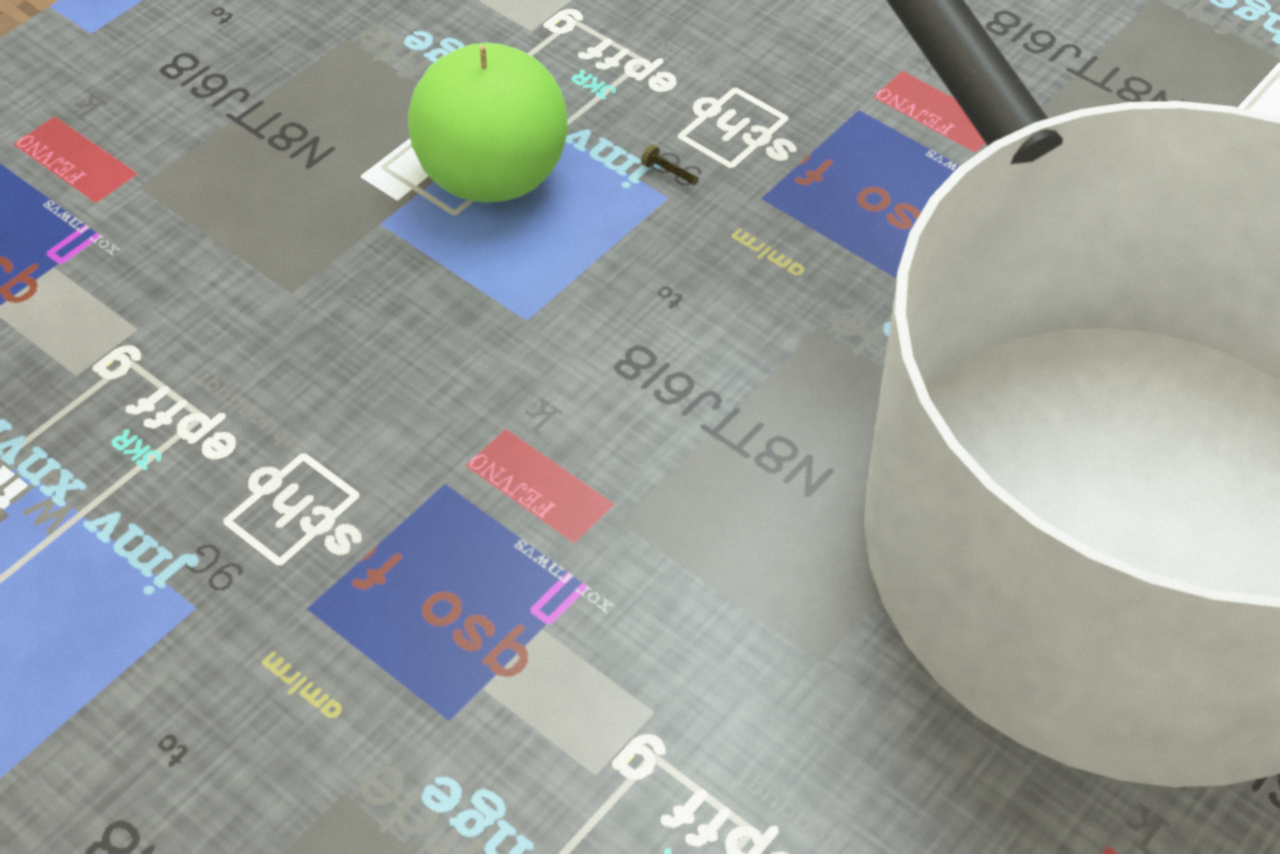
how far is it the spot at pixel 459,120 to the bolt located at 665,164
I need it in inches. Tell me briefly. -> Roughly 3.7 in.
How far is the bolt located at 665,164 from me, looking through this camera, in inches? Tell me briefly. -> I'd say 29.6 in.
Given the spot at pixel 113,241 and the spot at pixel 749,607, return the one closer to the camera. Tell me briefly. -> The spot at pixel 749,607, I think.
